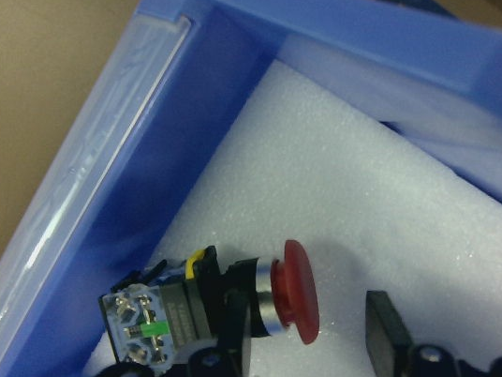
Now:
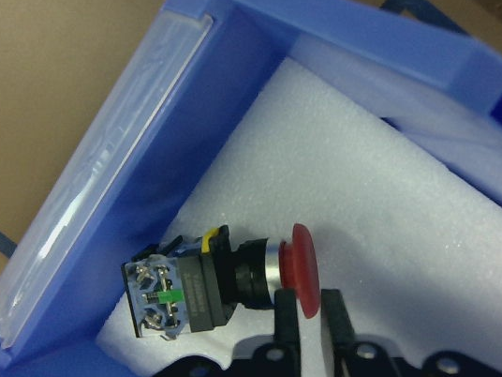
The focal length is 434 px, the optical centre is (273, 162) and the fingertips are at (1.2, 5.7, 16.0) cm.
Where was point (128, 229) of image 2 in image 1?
[109, 254]
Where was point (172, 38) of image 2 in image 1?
[147, 44]
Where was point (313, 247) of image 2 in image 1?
[309, 265]
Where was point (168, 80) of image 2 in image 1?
[145, 89]
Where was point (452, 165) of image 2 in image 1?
[460, 170]
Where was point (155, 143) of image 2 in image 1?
[134, 159]
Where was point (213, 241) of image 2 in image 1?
[197, 265]
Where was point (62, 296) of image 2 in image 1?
[39, 333]
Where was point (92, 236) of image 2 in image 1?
[69, 265]
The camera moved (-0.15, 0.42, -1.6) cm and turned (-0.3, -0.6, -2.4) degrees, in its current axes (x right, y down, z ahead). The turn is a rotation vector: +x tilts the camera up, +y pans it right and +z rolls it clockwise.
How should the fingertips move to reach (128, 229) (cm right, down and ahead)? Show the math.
Match in image 1: (109, 254)
Lens distortion: small
With the camera's turn undone = (109, 254) rotated by (0.3, 0.6, 2.4) degrees = (111, 244)
Parallax in x = 111 - 128 = -17 px
Pixels from centre = 111 - 273 = -162 px
Depth = (focal length × move right - pixels from centre × move ahead) / parallax = (434 × (-0.15) - (-162) × (-1.6)) / (-17) = (-65.1 - 259.2) / (-17) = -324.3 / (-17) = 19.1 cm
Right of the camera = (x - centre x) × depth / focal length = (128 - 273) × 19.1 / 434 = -6.4 cm
Down from the camera = (y - centre y) × depth / focal length = (229 - 162) × 19.1 / 434 = 2.9 cm
From the fingertips = (right, down, depth) - fingertips = (-6.4, 2.9, 19.1) - (1.2, 5.7, 16.0) = (-7.6, -2.8, 3.1) cm
Between the fingers? no
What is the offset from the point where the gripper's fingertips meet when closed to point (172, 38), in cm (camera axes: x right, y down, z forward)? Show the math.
Match in image 1: (147, 44)
Lens distortion: small
With the camera's turn undone = (147, 44) rotated by (0.3, 0.6, 2.4) degrees = (157, 37)
Parallax in x = 157 - 172 = -15 px
Pixels from centre = 157 - 273 = -116 px
Depth = (focal length × move right - pixels from centre × move ahead) / parallax = (434 × (-0.15) - (-116) × (-1.6)) / (-15) = (-65.1 - 185.6) / (-15) = -250.7 / (-15) = 16.7 cm
Right of the camera = (x - centre x) × depth / focal length = (172 - 273) × 16.7 / 434 = -3.9 cm
Down from the camera = (y - centre y) × depth / focal length = (38 - 162) × 16.7 / 434 = -4.8 cm
From the fingertips = (right, down, depth) - fingertips = (-3.9, -4.8, 16.7) - (1.2, 5.7, 16.0) = (-5.1, -10.5, 0.7) cm
Between the fingers? no
